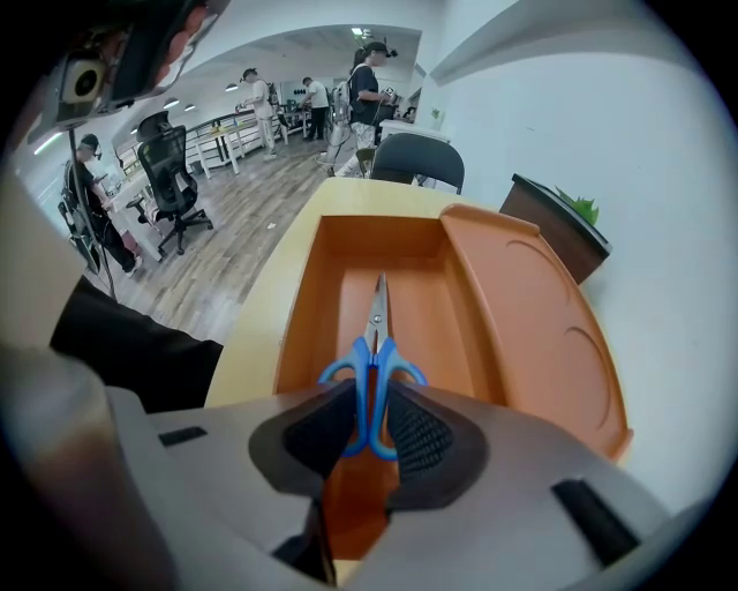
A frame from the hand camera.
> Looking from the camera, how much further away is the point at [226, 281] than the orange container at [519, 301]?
88.1 cm
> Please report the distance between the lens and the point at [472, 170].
85.8 cm
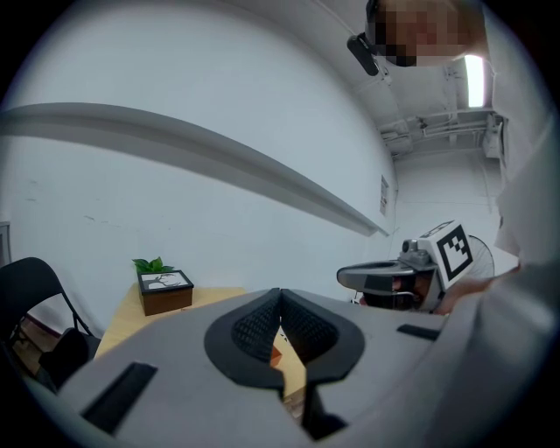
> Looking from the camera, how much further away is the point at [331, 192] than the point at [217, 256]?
24.0 cm
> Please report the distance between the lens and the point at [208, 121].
44.6 cm
